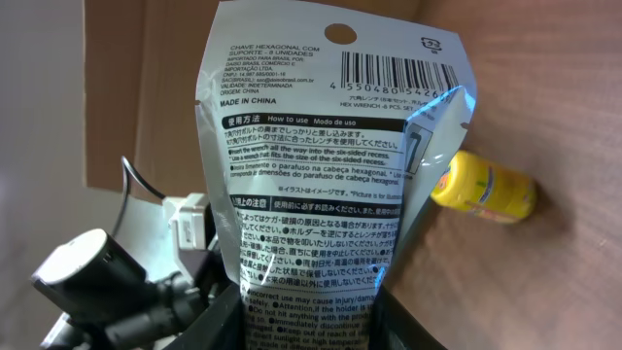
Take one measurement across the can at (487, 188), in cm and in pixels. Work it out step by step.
Actual span ~ 5.2 cm
Endpoints: (477, 215), (497, 164)
Span in pixels = sqrt((497 - 477)**2 + (215 - 164)**2) = 55 px
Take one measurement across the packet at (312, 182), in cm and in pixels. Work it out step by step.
Actual span ~ 6.0 cm
Endpoints: (202, 159), (422, 205)
Span in pixels = sqrt((422 - 202)**2 + (205 - 159)**2) = 225 px
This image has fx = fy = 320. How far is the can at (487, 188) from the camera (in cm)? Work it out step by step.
Distance from the camera = focal length * actual span / span in pixels = 320 * 5.2 / 55 = 30.3 cm
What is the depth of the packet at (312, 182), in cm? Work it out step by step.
Distance from the camera = focal length * actual span / span in pixels = 320 * 6.0 / 225 = 8.5 cm
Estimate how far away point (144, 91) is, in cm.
82.5
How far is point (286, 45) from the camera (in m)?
0.09
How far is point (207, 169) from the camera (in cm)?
8.5
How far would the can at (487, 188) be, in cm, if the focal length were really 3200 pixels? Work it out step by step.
Distance from the camera = focal length * actual span / span in pixels = 3200 * 5.2 / 55 = 302.5 cm
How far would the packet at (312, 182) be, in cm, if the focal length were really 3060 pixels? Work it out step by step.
Distance from the camera = focal length * actual span / span in pixels = 3060 * 6.0 / 225 = 81.6 cm
